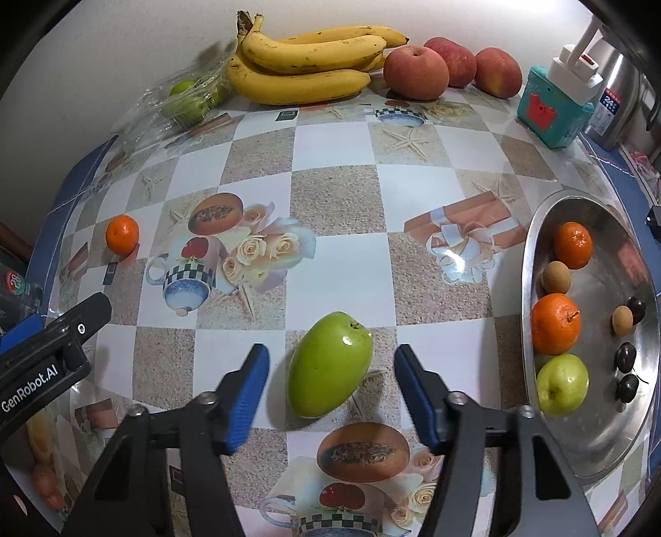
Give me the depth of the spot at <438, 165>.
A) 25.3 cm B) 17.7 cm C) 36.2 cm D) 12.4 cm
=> B
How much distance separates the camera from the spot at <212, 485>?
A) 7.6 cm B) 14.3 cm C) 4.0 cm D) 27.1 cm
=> C
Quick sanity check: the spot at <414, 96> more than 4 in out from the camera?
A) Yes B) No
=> A
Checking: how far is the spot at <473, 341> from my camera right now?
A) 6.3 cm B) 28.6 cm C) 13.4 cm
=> C
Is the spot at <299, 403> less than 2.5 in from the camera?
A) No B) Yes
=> A
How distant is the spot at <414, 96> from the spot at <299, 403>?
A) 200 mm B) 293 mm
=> B
